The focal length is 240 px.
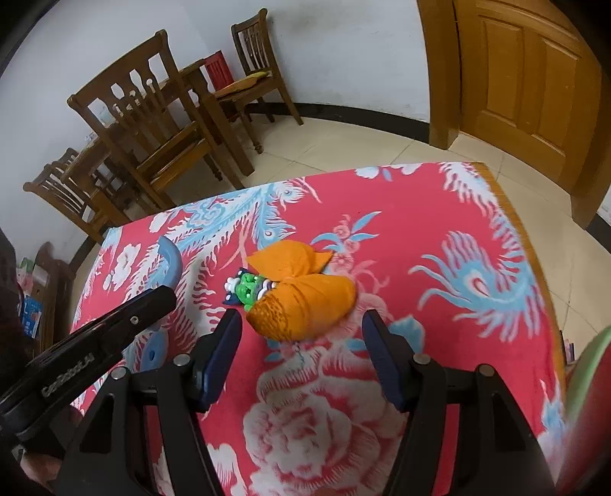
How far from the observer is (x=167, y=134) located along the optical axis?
75.0 centimetres

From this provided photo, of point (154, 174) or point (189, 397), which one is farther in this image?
point (154, 174)

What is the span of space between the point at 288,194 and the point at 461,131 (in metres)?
1.379

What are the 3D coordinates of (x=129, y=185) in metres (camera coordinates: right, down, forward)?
(-0.935, -0.364, 0.972)

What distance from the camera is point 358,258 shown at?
0.520 feet

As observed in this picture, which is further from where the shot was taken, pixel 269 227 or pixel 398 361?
pixel 269 227

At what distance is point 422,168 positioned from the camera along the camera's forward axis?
19.0cm

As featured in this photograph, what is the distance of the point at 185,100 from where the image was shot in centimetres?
69.6

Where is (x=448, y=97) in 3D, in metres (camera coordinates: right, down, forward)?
(0.676, -0.727, 0.762)

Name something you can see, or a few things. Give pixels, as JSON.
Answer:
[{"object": "red basin", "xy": [588, 401]}]

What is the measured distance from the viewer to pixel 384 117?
1.120m

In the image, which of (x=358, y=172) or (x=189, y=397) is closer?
(x=189, y=397)

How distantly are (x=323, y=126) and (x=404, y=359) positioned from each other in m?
1.611

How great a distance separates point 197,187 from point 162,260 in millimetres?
1421

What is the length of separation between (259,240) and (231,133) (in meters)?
1.147

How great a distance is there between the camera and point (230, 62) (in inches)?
54.99

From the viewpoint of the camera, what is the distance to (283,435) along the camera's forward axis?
0.105 m

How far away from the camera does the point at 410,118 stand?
100.4 centimetres
